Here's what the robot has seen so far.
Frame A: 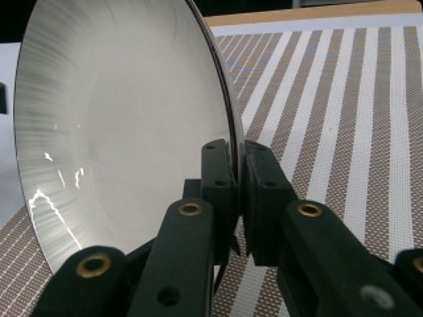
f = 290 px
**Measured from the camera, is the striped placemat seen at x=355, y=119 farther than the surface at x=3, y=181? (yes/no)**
No

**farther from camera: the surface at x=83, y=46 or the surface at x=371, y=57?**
The surface at x=371, y=57

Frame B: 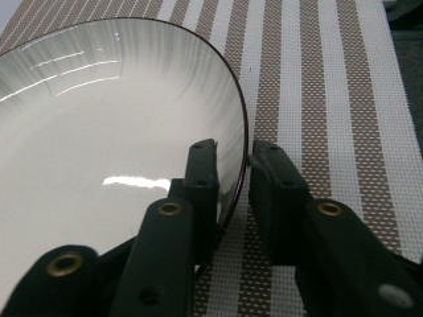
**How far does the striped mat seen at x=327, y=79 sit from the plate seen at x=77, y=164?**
5.5 in

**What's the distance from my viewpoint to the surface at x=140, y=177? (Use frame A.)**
6.4 in

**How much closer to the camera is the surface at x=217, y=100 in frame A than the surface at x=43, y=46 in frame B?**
2.0 in

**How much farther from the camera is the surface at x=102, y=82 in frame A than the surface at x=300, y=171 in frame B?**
1.7 in

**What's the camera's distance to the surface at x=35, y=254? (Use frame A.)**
7.8 in

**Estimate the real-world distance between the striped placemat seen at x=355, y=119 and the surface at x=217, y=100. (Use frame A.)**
5.7 in

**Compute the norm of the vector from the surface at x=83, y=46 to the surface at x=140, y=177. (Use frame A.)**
3.2 in

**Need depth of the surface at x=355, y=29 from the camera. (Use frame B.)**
6.4 in

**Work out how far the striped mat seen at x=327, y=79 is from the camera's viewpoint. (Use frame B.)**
5.8 in

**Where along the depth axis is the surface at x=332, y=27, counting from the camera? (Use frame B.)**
6.6 in

